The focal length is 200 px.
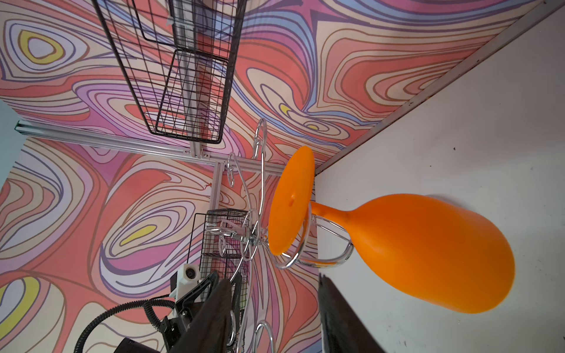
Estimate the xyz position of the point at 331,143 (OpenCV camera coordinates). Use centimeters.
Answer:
(19.4, -9.8, 63.4)

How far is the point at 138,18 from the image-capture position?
1.029ft

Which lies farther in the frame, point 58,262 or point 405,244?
point 58,262

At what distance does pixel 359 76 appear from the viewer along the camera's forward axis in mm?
402

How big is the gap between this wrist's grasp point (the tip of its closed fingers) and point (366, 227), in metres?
0.096

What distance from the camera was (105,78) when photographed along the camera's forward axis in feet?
1.473

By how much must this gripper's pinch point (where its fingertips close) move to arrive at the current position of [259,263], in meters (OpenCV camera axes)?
(-0.041, 0.234, 0.596)

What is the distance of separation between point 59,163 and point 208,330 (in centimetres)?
82.7

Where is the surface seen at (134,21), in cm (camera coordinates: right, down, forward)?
(-22.9, -24.5, 33.2)

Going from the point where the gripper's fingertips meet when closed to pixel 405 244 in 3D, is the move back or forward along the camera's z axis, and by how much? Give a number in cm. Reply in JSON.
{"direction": "forward", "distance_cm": 4.9}

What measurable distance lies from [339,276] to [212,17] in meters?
0.637

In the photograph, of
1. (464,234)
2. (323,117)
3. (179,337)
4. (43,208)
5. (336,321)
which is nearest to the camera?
(336,321)

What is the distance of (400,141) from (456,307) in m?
0.355

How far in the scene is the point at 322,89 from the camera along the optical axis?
44.0cm

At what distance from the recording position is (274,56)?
0.379 metres

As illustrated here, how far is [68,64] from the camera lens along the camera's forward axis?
0.417 m

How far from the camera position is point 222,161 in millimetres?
735

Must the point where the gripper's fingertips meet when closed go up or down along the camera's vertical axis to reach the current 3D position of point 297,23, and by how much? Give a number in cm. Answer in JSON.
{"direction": "up", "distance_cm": 28.4}

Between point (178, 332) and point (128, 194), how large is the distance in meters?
0.503

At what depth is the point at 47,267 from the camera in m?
0.524

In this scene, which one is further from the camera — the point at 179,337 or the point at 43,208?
the point at 43,208

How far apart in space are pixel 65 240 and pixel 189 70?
0.579 meters

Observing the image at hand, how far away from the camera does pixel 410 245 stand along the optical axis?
0.143 meters

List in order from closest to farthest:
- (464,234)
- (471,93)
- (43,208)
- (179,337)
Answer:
(464,234)
(179,337)
(471,93)
(43,208)

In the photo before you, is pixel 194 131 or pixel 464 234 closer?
pixel 464 234

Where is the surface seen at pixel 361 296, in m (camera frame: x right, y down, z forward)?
(0.219, 0.272, 0.479)

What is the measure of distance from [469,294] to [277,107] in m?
0.457
